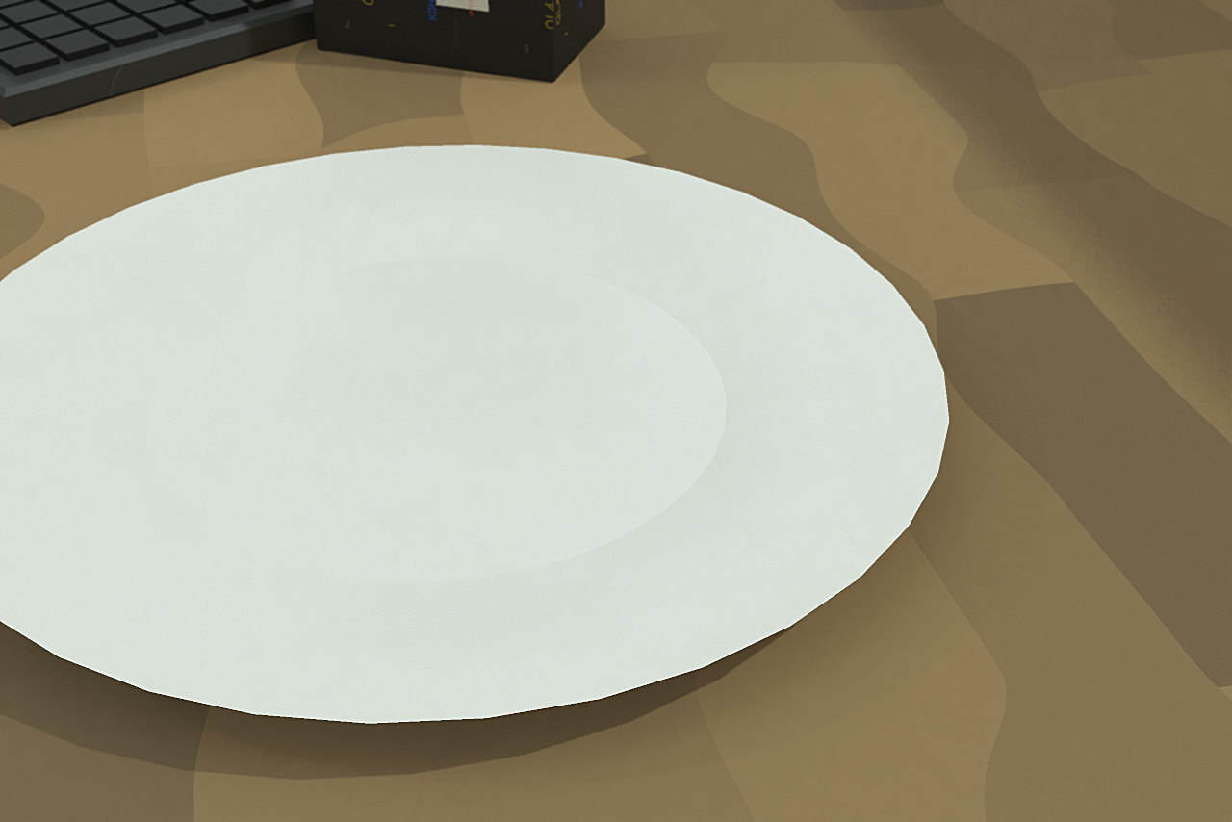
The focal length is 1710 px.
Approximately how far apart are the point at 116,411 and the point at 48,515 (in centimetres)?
5.0

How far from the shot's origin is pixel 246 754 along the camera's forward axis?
0.341 meters

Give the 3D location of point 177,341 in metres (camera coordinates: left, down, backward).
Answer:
(0.118, -0.019, -0.461)

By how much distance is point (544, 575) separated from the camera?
0.379 meters

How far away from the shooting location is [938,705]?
1.163 feet

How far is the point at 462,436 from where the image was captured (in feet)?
1.398

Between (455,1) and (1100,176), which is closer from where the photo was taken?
(1100,176)

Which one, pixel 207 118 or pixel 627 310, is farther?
pixel 207 118

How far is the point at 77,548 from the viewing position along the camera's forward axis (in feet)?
1.235

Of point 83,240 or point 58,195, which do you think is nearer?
point 83,240

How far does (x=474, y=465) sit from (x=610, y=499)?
0.117 ft

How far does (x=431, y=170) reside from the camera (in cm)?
53.0

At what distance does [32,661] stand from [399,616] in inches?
3.09

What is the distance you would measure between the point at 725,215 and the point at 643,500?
0.431ft

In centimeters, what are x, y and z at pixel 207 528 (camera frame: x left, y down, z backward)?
(9.4, 2.7, -39.4)

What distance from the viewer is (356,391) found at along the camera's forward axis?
1.452 feet

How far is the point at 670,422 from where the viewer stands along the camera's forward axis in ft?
1.418
